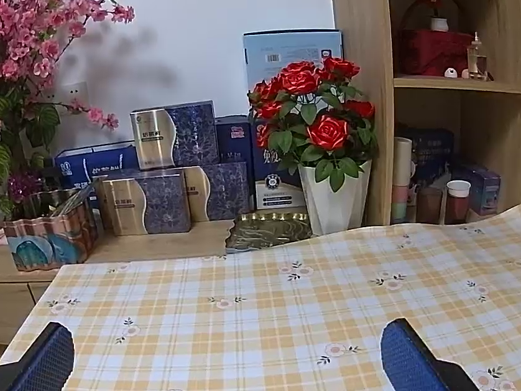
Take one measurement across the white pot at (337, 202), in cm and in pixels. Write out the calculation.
Real size ~ 14.2 cm
Edges: (306, 201), (366, 196)
Size in the image = sqrt((366 - 306)**2 + (201 - 196)**2) = 60 px
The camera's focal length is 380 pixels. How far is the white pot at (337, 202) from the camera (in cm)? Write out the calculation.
Depth = focal length * real size / size in the image = 380 * 14.2 / 60 = 89.9 cm
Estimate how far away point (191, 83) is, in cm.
108.3
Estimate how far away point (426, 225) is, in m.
0.845
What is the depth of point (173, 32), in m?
1.028
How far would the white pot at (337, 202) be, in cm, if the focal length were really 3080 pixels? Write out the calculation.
Depth = focal length * real size / size in the image = 3080 * 14.2 / 60 = 728.9 cm
